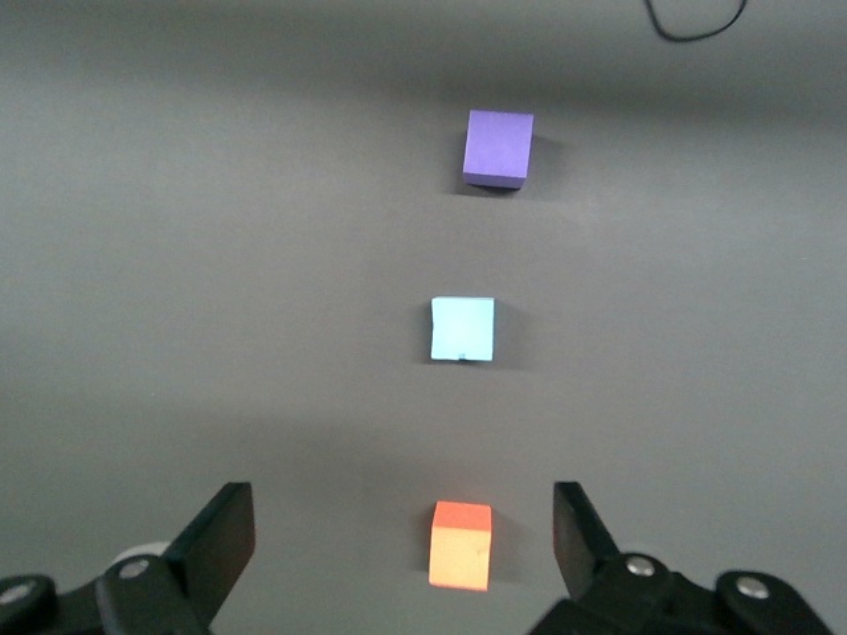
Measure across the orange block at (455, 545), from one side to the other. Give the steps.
Real size ~ 6.3 cm
Edges: (429, 543), (491, 548)
Size in the image = sqrt((491 - 429)**2 + (548 - 543)**2) = 62 px
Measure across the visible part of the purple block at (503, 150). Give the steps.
Real size ~ 6.1 cm
Edges: (466, 146), (529, 153)
Size in the image = sqrt((529 - 466)**2 + (153 - 146)**2) = 63 px
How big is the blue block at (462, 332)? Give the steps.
Real size ~ 6.8 cm
Edges: (462, 296), (462, 361)
Size in the image = 361 - 296 = 65 px
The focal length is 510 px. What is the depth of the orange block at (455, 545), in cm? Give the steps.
Depth = focal length * real size / size in the image = 510 * 6.3 / 62 = 51.8 cm
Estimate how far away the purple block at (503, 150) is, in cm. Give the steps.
Depth = focal length * real size / size in the image = 510 * 6.1 / 63 = 49.4 cm
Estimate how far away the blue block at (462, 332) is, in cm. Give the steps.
Depth = focal length * real size / size in the image = 510 * 6.8 / 65 = 53.4 cm
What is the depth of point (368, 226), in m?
0.57
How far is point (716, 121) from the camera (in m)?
0.52
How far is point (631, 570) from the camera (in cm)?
10.3
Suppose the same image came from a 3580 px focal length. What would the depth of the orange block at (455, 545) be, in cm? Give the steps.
Depth = focal length * real size / size in the image = 3580 * 6.3 / 62 = 363.8 cm
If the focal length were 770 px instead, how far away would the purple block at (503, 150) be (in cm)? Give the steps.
Depth = focal length * real size / size in the image = 770 * 6.1 / 63 = 74.6 cm
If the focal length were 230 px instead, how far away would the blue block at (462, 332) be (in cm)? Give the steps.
Depth = focal length * real size / size in the image = 230 * 6.8 / 65 = 24.1 cm
